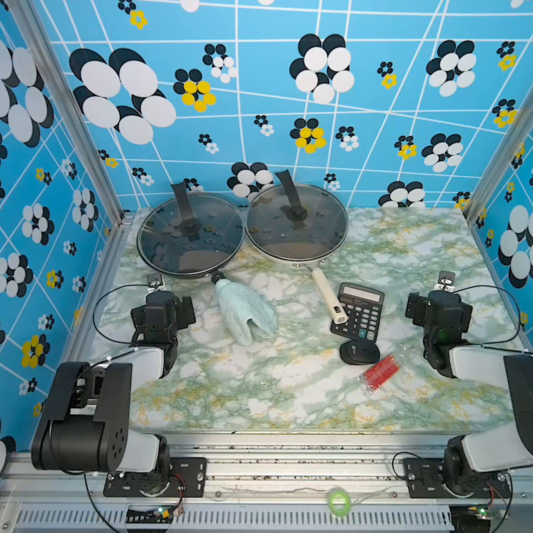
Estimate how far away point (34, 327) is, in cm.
87.2
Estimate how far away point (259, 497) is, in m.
0.737
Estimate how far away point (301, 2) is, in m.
0.802
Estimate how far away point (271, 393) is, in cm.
86.5
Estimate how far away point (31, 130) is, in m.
0.842
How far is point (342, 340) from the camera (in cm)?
94.4
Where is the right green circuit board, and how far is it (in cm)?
(467, 517), 71.3 cm
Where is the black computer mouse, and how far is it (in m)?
(357, 351), 0.895 m
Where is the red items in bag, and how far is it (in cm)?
(377, 375), 87.8 cm
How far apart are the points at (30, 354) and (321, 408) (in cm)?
67.6
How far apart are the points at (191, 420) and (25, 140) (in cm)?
72.6
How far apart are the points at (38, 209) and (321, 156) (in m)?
0.766
